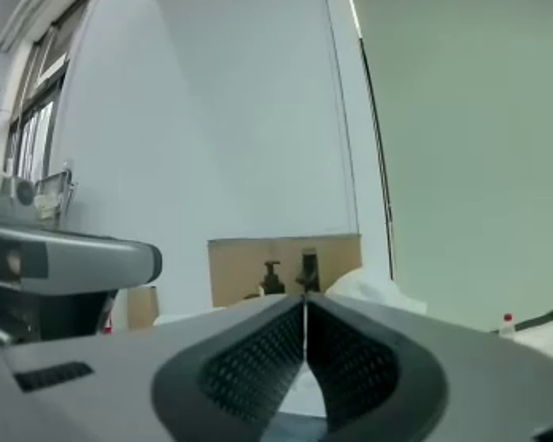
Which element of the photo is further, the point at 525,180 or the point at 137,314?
the point at 137,314

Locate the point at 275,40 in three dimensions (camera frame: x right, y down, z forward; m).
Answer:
(-0.021, -0.786, 0.870)

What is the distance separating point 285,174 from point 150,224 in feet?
2.387

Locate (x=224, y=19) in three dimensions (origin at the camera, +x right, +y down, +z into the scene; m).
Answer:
(-0.299, -1.014, 0.965)

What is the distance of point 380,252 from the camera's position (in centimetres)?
74.8

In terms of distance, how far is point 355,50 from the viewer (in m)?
0.729

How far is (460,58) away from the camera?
73.3 cm

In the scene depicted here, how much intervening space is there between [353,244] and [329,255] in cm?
8.8

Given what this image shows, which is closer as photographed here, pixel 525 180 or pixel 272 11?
pixel 525 180

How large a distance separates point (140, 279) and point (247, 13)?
130.9cm

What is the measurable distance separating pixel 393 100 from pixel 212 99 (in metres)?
0.812

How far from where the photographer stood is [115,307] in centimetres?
110.0

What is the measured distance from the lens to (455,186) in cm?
80.3

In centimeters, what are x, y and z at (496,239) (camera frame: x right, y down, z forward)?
(88.8, 11.5, 75.8)

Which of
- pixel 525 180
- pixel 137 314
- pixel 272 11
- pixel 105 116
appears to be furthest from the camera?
pixel 105 116

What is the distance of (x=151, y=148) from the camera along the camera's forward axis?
3.698ft

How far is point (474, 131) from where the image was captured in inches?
29.71

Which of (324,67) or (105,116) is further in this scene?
(105,116)

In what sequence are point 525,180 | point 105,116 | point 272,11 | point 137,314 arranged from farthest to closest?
point 105,116, point 137,314, point 272,11, point 525,180

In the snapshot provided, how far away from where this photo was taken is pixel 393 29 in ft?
2.709

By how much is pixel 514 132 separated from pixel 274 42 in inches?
45.29

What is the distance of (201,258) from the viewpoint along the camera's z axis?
1.027 m

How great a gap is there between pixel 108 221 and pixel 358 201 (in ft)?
4.373
